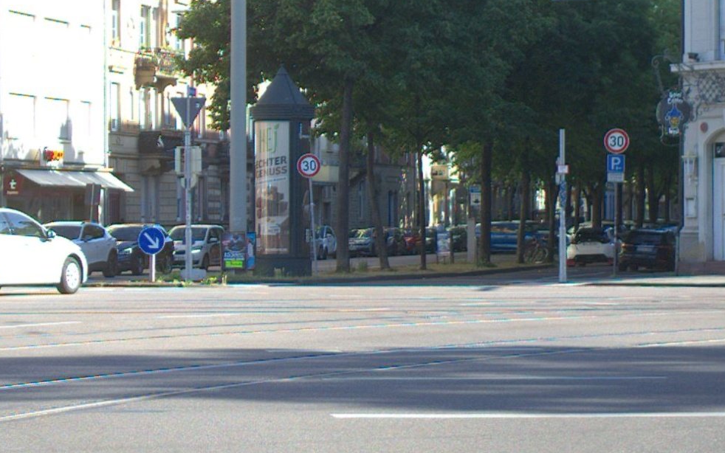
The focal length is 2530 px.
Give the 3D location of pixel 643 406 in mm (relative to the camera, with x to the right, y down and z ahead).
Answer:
(1991, 1273, 18054)

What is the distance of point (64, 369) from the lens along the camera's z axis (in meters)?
21.0

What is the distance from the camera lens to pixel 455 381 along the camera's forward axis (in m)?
20.2

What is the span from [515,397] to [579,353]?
4783 mm

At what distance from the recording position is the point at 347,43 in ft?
222

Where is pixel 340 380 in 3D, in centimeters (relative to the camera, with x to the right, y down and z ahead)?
(-17, 120, 1988)

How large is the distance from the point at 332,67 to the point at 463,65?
3643mm

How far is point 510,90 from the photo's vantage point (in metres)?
75.0

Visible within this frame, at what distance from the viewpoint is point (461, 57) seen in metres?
68.5

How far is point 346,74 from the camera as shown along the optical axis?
70.8m

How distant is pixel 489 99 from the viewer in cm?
7568

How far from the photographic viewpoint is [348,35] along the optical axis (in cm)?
6765

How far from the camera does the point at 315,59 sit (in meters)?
70.9

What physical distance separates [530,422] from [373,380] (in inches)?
140

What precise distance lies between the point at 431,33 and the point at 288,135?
19.0 feet

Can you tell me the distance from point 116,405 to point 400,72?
169 feet

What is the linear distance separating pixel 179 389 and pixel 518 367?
3.83 metres

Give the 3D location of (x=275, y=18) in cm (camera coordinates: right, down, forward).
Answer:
(-236, -565, 6887)
